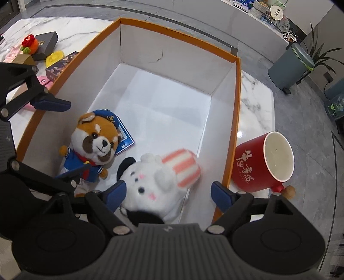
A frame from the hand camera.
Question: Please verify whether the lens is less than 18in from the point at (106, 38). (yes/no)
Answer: Yes

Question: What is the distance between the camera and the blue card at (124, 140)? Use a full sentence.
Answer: The picture puts the blue card at (124, 140) at a depth of 9.7in.

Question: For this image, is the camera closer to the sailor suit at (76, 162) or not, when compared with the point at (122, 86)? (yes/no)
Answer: Yes

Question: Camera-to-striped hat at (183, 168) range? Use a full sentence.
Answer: Looking through the camera, the striped hat at (183, 168) is about 7.7in away.

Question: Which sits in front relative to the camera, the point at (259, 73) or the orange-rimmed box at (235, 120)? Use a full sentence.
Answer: Between the point at (259, 73) and the orange-rimmed box at (235, 120), the one closer to the camera is the orange-rimmed box at (235, 120).

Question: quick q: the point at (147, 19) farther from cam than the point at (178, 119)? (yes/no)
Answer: Yes

